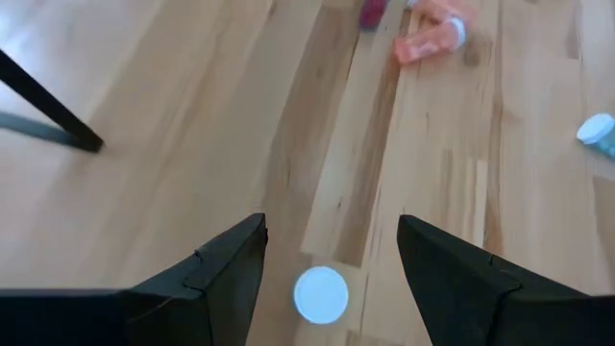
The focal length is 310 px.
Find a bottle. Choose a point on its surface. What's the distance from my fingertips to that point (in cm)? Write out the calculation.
Where the fingertips would meet: at (338, 229), depth ≈ 11.0 cm
Bottle: at (440, 38), depth ≈ 28.5 cm
Forward = object depth − fingertip depth = 28.5 − 11.0 = 17.5 cm
Right of the fingertips ≈ 11.1 cm
Down from the fingertips ≈ -14.5 cm
Distance = √(forward² + right² + down²) = √(17.5² + 11.1² + (-14.5)²) = 25.3 cm
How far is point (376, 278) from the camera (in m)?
0.22
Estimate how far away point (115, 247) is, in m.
0.21
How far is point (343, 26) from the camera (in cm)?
29.2
